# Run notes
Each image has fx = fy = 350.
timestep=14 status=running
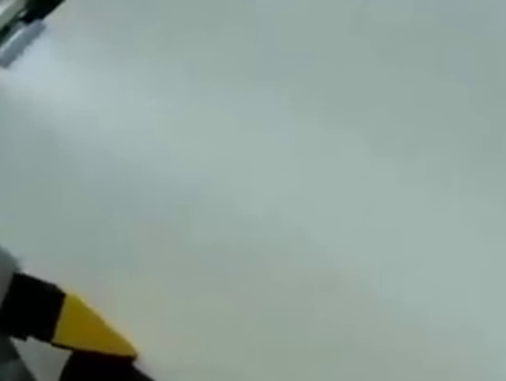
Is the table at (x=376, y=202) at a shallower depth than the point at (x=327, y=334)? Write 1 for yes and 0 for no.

0

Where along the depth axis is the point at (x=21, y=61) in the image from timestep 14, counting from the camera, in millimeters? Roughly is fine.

493

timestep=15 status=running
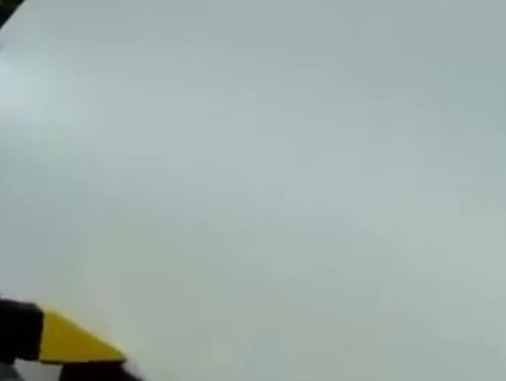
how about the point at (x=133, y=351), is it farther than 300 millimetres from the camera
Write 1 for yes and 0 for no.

0

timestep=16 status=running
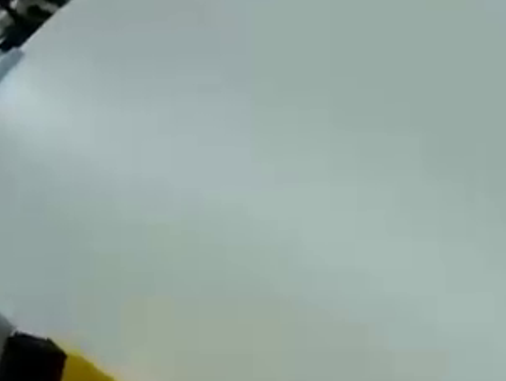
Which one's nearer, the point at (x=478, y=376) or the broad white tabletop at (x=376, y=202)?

point at (x=478, y=376)

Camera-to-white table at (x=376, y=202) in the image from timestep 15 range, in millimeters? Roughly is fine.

142

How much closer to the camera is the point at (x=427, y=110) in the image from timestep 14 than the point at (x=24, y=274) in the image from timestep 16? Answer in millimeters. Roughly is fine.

27

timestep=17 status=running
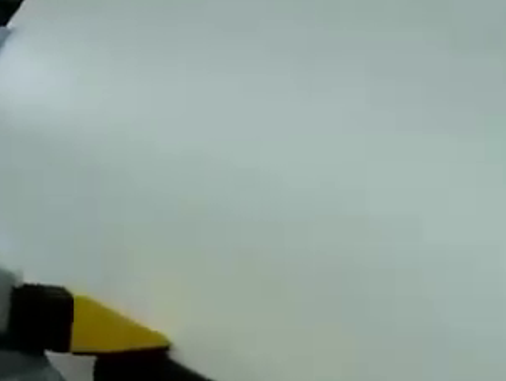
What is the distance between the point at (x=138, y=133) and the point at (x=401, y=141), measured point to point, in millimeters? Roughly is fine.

139

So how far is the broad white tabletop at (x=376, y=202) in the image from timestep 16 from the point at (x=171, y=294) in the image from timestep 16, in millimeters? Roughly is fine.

103

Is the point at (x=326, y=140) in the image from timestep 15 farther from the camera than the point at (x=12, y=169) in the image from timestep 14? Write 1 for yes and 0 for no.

0

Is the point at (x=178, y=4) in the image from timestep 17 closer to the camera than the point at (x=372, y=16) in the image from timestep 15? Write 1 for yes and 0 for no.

0

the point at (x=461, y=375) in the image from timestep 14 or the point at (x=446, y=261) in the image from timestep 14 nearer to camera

point at (x=461, y=375) in the image from timestep 14

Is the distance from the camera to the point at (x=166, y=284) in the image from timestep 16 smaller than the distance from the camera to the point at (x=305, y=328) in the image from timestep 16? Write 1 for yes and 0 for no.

0

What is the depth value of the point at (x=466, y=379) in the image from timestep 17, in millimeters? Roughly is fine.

89

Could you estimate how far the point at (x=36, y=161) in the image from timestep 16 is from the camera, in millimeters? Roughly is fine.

274

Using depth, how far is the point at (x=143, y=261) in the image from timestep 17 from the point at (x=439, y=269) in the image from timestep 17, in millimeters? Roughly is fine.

129

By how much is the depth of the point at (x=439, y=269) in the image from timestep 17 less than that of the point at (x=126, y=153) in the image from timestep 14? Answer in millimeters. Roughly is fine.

118

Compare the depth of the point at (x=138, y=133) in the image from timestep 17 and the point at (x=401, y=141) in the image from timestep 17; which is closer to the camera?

point at (x=401, y=141) in the image from timestep 17

